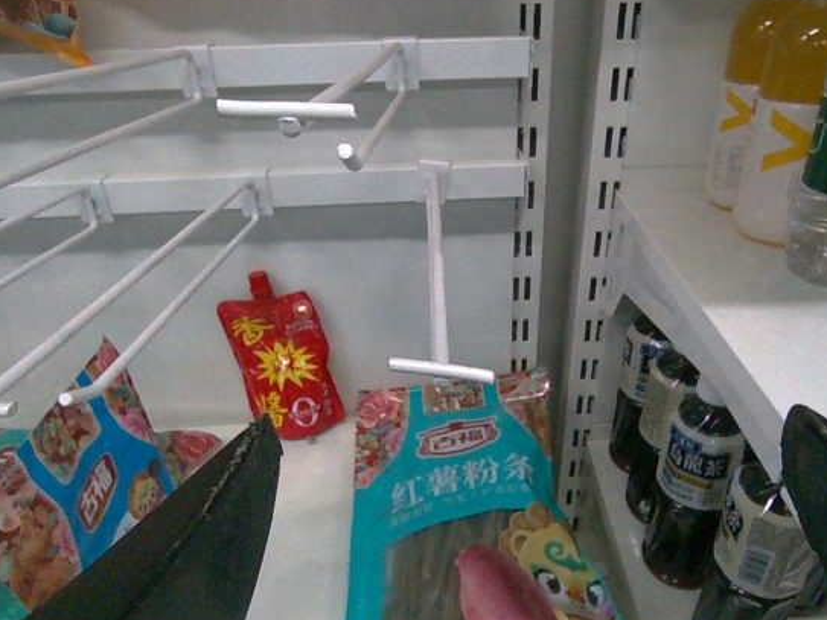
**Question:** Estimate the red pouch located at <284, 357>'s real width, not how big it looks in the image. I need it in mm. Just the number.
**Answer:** 90

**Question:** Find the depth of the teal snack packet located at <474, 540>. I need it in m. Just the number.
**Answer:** 0.457

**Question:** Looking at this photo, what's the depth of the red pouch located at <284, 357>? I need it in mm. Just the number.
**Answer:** 595

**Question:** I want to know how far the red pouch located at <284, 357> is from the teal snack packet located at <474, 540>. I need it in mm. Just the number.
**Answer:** 263

